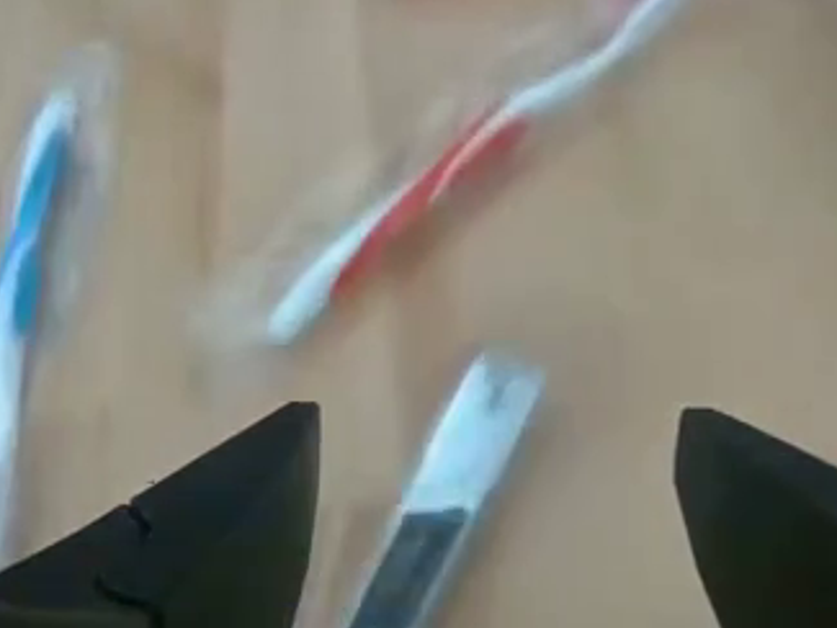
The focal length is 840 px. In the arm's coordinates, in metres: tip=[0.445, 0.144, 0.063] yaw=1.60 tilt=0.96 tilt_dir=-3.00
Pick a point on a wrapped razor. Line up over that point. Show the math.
Wrapped razor: pixel (421, 534)
Going straight down, the gripper lands at: (548, 573)
Offset right in the picture ≈ -0.024 m
Offset up in the picture ≈ 0.006 m
Picture right, in the arm's axes = (cos(yaw), sin(yaw)) = (cos(1.60), sin(1.60)) = (-0.029, 1.000)
Picture up, in the arm's axes = (-sin(yaw), cos(yaw)) = (-1.000, -0.029)
Move = offset right × picture right + offset up × picture up = -0.024 × (-0.029, 1.000) + 0.006 × (-1.000, -0.029) = (-0.005, -0.024) m
Goal = tip + move = (0.445, 0.144) + (-0.005, -0.024) = (0.440, 0.120) m
Distance to move = √((-0.005)² + (-0.024)²) = 0.025 m
Already lined up (within 0.02 m)? 0.025 ≥ 0.02, so no
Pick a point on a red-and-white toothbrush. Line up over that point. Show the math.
Red-and-white toothbrush: pixel (482, 135)
Going straight down, the gripper lands at: (548, 573)
Offset right in the picture ≈ -0.009 m
Offset up in the picture ≈ 0.111 m
Picture right, in the arm's axes = (cos(yaw), sin(yaw)) = (cos(1.60), sin(1.60)) = (-0.029, 1.000)
Picture up, in the arm's axes = (-sin(yaw), cos(yaw)) = (-1.000, -0.029)
Move = offset right × picture right + offset up × picture up = -0.009 × (-0.029, 1.000) + 0.111 × (-1.000, -0.029) = (-0.111, -0.012) m
Goal = tip + move = (0.445, 0.144) + (-0.111, -0.012) = (0.334, 0.132) m
Distance to move = √((-0.111)² + (-0.012)²) = 0.112 m
Already lined up (within 0.02 m)? 0.112 ≥ 0.02, so no
